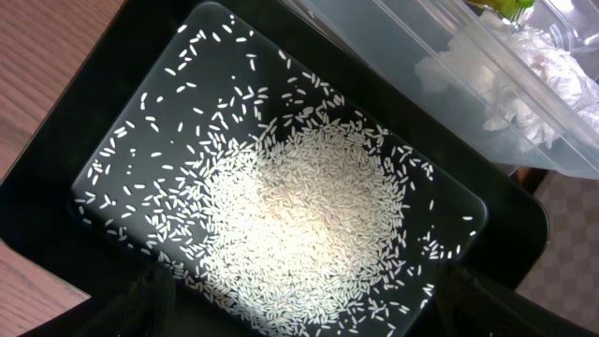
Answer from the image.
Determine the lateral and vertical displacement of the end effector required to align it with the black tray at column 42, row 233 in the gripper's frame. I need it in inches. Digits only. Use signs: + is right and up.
-5.8, -1.4
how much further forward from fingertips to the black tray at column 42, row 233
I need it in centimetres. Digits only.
6.7
